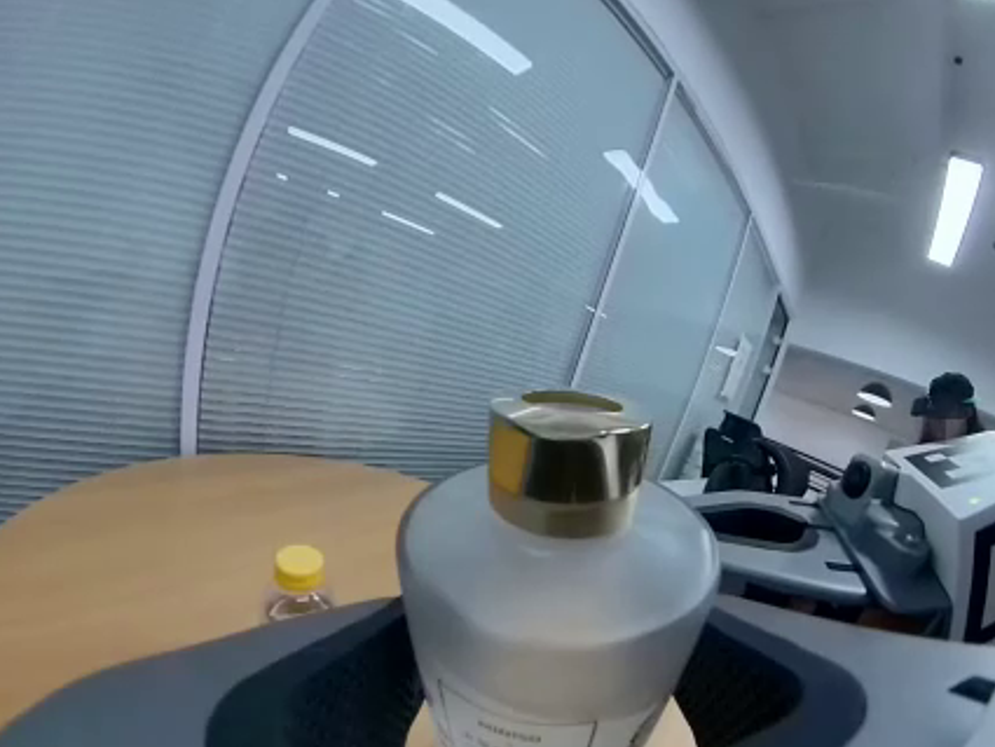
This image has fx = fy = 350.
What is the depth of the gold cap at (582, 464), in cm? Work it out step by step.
Actual span ≈ 2.3 cm
Endpoints: (490, 464), (642, 464)
Span in the image = 642 − 490 = 152 px
Depth = focal length × actual span ÷ span in the image = 350 × 2.3 ÷ 152 = 5.3 cm
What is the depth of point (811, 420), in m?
3.736
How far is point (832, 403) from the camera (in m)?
3.509
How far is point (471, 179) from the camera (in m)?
0.762
